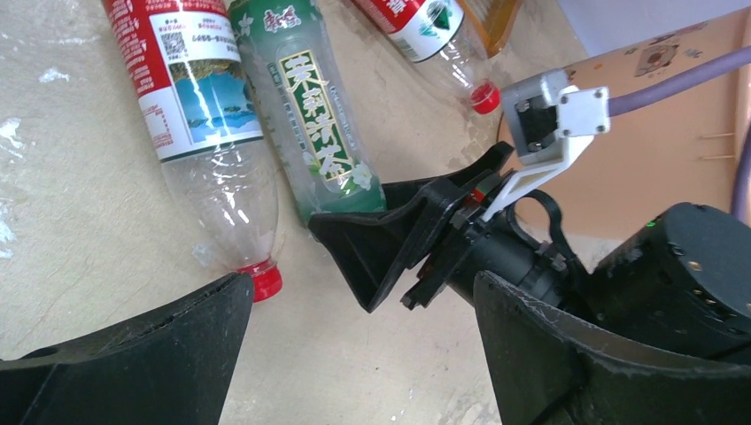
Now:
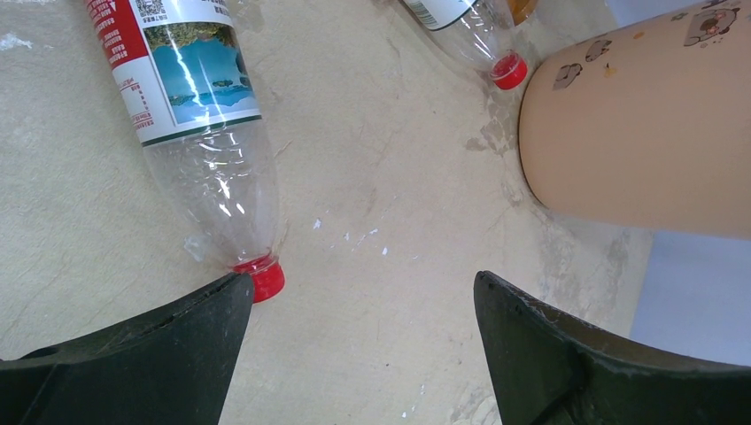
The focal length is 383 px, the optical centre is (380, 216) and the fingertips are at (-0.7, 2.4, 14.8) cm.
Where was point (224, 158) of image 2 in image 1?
[230, 173]
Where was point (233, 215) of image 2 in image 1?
[237, 224]
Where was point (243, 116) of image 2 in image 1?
[249, 136]
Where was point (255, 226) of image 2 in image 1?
[256, 234]
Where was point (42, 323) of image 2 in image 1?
[65, 319]
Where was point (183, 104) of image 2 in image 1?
[199, 126]
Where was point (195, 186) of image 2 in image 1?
[204, 197]
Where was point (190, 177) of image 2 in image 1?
[201, 190]
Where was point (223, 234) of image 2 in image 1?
[228, 241]
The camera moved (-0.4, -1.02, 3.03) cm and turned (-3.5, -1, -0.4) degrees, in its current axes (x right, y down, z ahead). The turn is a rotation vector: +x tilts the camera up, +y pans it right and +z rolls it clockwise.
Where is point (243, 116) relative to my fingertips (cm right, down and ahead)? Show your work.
Same point in image 1: (249, 136)
Lens distortion: small
Corrected for the turn = (249, 136) rotated by (3.5, 1, 0.4) degrees = (255, 111)
Shift in x = 255 - 243 = 12 px
Pixels from centre = 255 - 380 = -125 px
Depth = (focal length * move right - pixels from centre * move ahead) / shift = (383 * (-0.4) - (-125) * 3.03) / 12 = (-153.2 - (-378.75)) / 12 = 225.55 / 12 = 18.8 cm
Right of the camera = (x - centre x) * depth / focal length = (243 - 380) * 18.8 / 383 = -6.7 cm
Down from the camera = (y - centre y) * depth / focal length = (116 - 216) * 18.8 / 383 = -4.9 cm
Offset = (right, down, depth) - fingertips = (-6.7, -4.9, 18.8) - (-0.7, 2.4, 14.8) = (-6.0, -7.3, 4.0) cm
Between the fingers? no
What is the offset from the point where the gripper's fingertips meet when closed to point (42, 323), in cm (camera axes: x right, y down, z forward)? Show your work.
Same point in image 1: (65, 319)
Lens distortion: small
Corrected for the turn = (65, 319) rotated by (3.5, 1, 0.4) degrees = (80, 291)
Shift in x = 80 - 42 = 38 px
Pixels from centre = 80 - 380 = -300 px
Depth = (focal length * move right - pixels from centre * move ahead) / shift = (383 * (-0.4) - (-300) * 3.03) / 38 = (-153.2 - (-909)) / 38 = 755.8 / 38 = 19.9 cm
Right of the camera: about -17.9 cm
Down from the camera: about 5.6 cm
Offset = (right, down, depth) - fingertips = (-17.9, 5.6, 19.9) - (-0.7, 2.4, 14.8) = (-17.2, 3.2, 5.1) cm
Between the fingers? no
